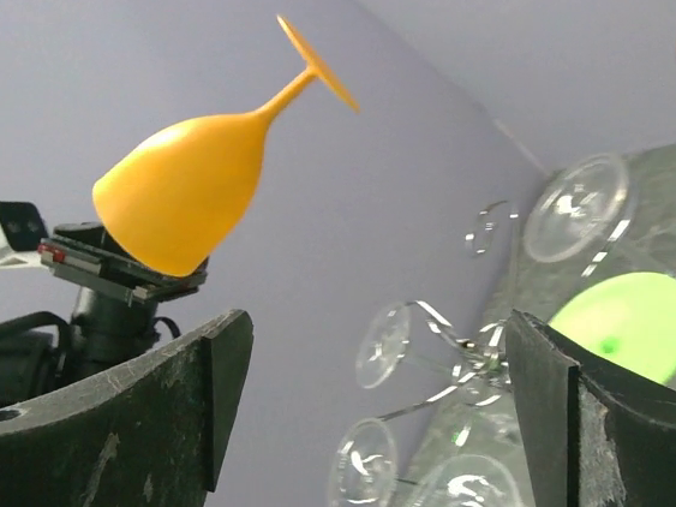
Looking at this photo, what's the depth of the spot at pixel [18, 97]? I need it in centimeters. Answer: Roughly 70.1 cm from the viewpoint.
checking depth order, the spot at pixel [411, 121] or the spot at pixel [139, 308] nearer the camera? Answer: The spot at pixel [139, 308] is in front.
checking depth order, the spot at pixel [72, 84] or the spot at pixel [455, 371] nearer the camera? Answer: It looks like the spot at pixel [72, 84] is nearer.
